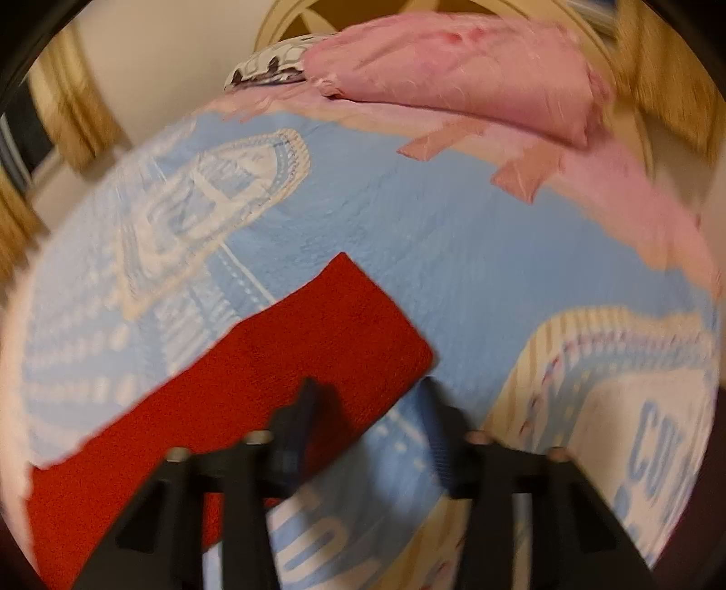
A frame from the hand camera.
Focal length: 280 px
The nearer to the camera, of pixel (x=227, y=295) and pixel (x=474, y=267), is pixel (x=474, y=267).
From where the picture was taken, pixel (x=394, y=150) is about 301 mm away.
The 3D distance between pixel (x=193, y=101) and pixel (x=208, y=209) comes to 1846 mm.
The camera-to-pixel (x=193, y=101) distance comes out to 1201 mm.
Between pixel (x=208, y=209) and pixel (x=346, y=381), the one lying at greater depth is pixel (x=208, y=209).
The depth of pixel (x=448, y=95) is 328 mm.
